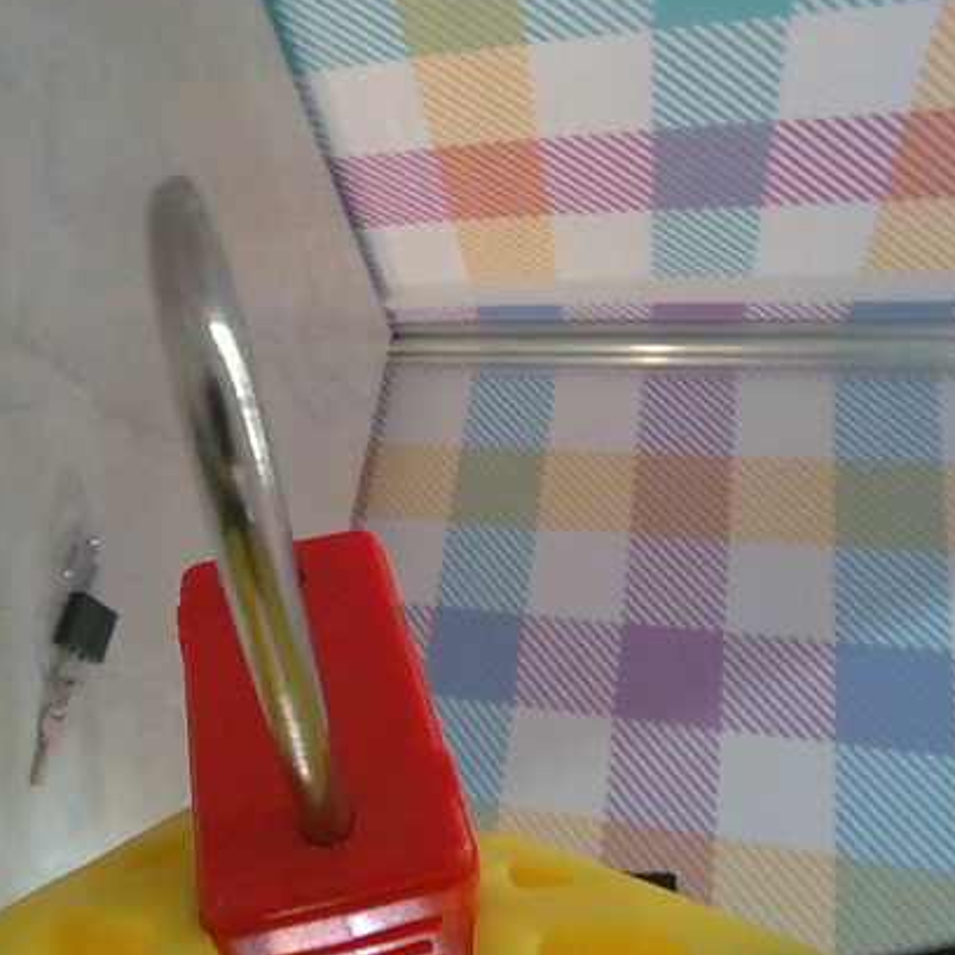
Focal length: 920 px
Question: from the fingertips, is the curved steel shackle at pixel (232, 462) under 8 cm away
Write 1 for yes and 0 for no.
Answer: 1

